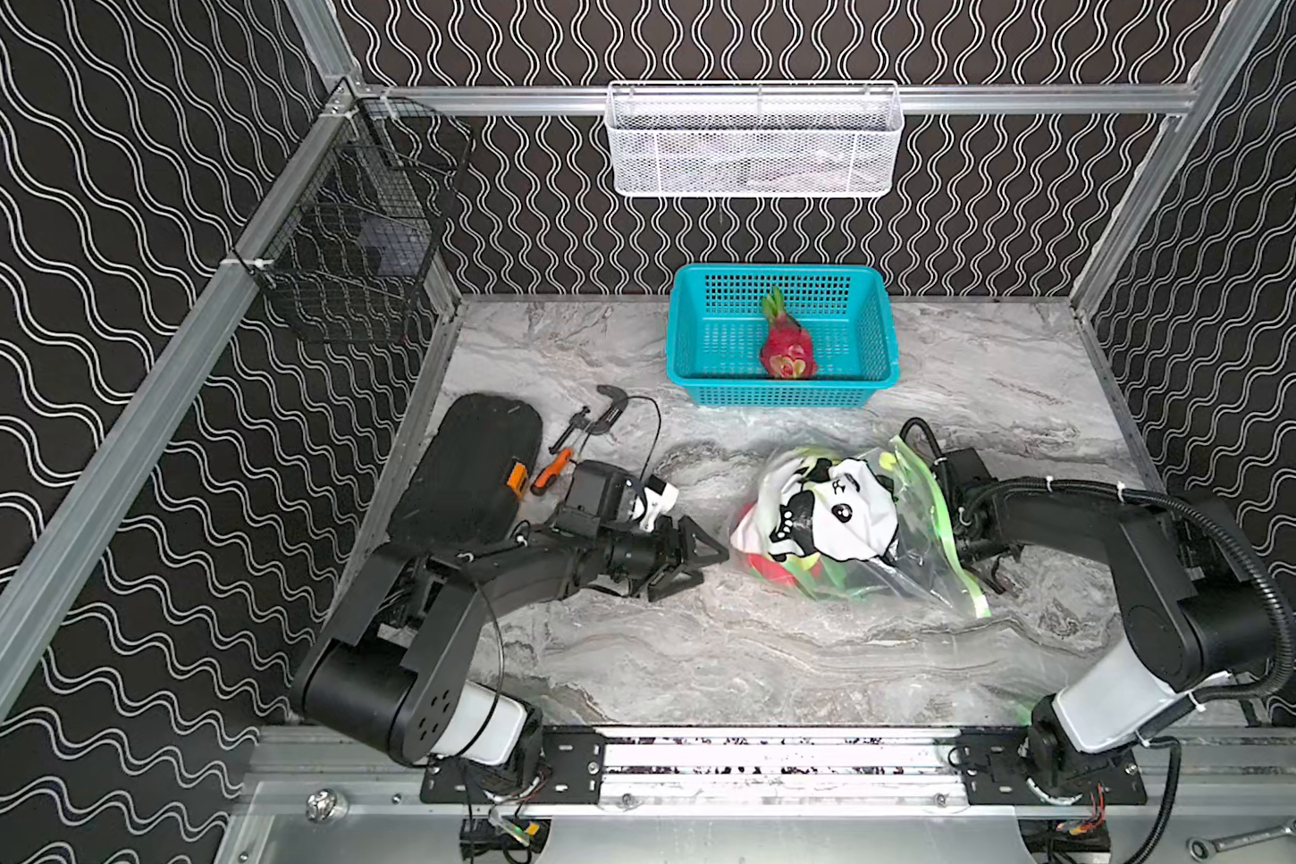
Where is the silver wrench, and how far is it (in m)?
(1199, 848), 0.710 m
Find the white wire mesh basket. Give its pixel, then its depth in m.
(749, 142), 1.053 m
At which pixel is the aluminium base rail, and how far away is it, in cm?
(641, 771), 77.2 cm
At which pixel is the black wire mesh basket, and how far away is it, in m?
(366, 203), 1.025 m
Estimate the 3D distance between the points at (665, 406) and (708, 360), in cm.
11.9
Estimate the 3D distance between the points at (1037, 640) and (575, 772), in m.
0.588
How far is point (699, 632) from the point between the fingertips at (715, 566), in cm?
8.6
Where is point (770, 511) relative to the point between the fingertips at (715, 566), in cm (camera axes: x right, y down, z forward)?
7.0, -7.6, -2.4
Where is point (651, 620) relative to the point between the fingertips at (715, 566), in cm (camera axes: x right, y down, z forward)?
-8.4, 7.3, 0.6
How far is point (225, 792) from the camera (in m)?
0.729
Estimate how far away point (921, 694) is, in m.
0.814
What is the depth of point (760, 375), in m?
1.120
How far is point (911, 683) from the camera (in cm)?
82.5
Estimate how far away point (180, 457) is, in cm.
66.4
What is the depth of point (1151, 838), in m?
0.698
